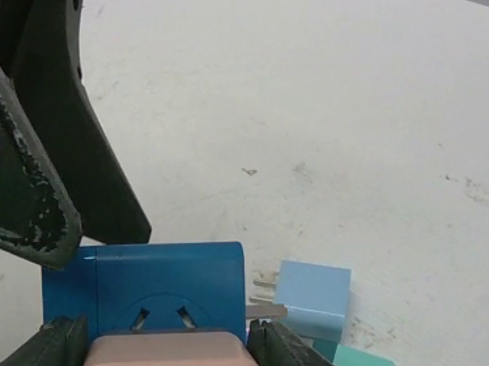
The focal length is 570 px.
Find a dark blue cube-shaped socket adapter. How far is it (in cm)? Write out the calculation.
Location: (149, 288)
Opposite edges: (42, 292), (243, 292)
Size in pixels = 243 - 42 = 201 px
Real size ~ 5.7 cm
Depth = focal length * real size / size in pixels = 570 * 5.7 / 201 = 16.2 cm
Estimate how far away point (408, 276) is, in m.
0.360
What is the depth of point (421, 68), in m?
0.469
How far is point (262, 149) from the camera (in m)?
0.439
